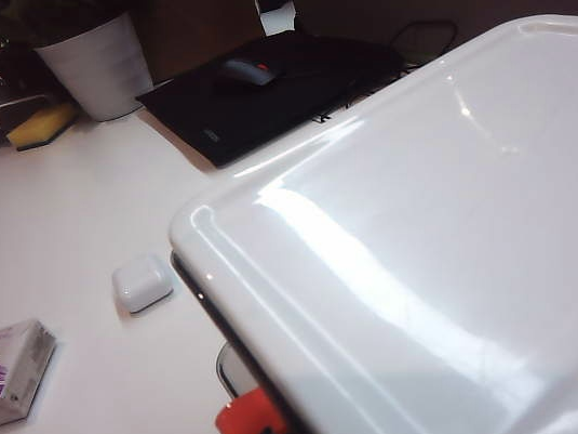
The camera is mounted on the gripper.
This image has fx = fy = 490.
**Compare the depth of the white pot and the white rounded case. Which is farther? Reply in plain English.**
The white pot, it's more distant.

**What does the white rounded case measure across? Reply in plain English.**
4.3 cm, roughly.

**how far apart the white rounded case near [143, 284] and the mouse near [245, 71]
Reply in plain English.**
approx 38.4 cm

